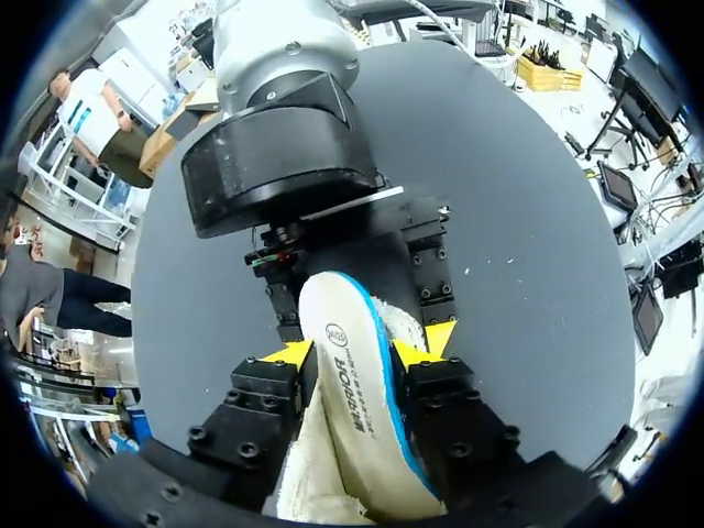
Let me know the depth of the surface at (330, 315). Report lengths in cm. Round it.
11
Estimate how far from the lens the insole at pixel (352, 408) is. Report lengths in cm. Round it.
9
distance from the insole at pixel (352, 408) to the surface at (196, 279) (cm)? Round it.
23
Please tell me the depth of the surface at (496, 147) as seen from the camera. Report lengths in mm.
182
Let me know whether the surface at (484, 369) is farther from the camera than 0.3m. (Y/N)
N
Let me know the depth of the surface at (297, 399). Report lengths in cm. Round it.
8
